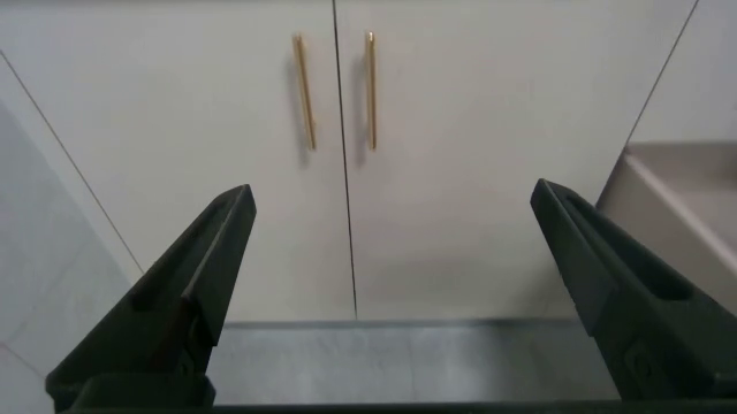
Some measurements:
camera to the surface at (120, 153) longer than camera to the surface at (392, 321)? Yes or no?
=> No.
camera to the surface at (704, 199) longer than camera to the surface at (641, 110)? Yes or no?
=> Yes.
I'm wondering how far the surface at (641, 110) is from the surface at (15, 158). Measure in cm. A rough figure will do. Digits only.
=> 83
